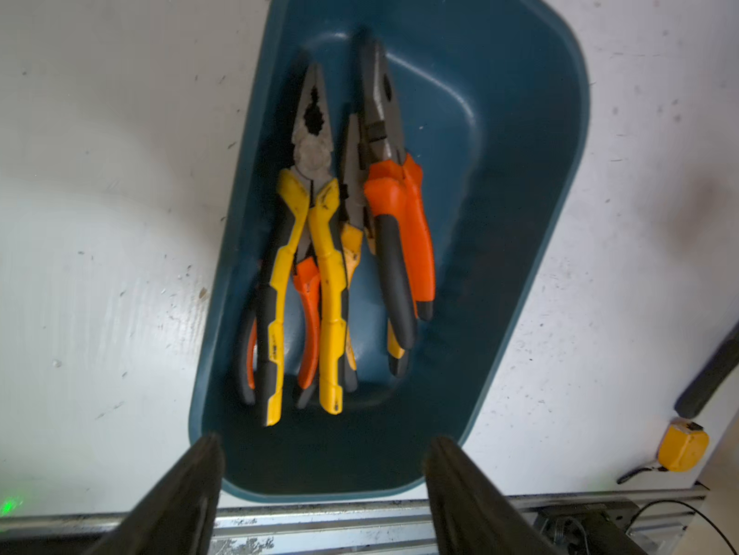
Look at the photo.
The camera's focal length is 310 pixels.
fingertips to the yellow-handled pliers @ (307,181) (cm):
12
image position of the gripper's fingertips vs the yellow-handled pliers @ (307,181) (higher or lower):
lower
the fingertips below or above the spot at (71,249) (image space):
below
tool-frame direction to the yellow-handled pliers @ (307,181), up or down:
up
